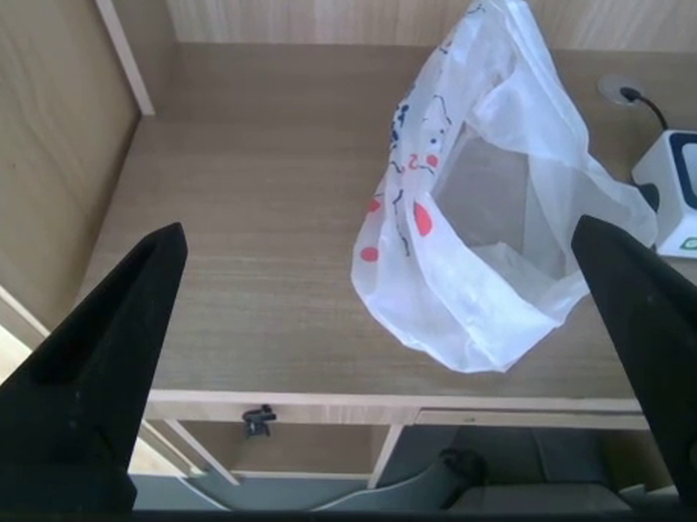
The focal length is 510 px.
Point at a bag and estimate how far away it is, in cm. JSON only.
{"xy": [468, 278], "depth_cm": 36.6}
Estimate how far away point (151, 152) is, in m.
0.557
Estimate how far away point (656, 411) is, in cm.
9.7
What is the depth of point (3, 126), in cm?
38.4
